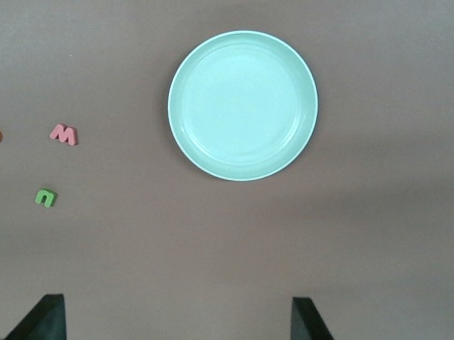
Question: In 3D, how far are the fingertips from the blue plate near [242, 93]? In inches, please.
Answer: It measures 15.8 inches.

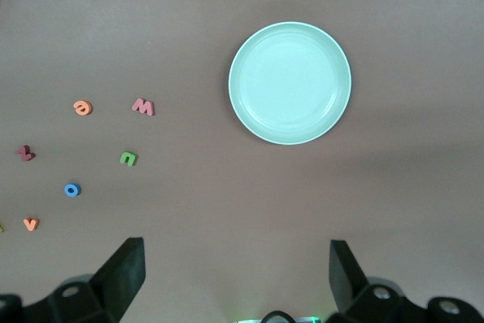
Question: In 3D, how far are the fingertips from the blue plate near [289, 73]? In inches, please.
Answer: It measures 15.8 inches.

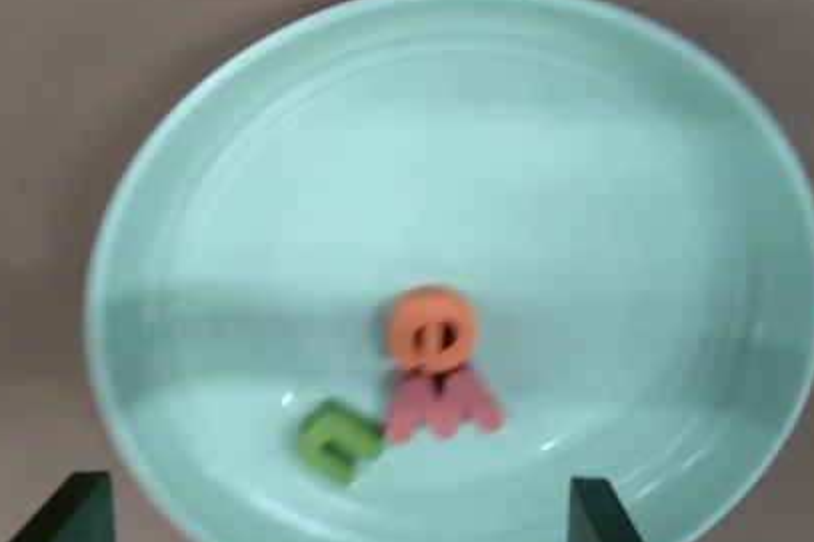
Question: In 3D, how far are the fingertips from the green plate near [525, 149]? In inches, please.
Answer: It measures 4.0 inches.

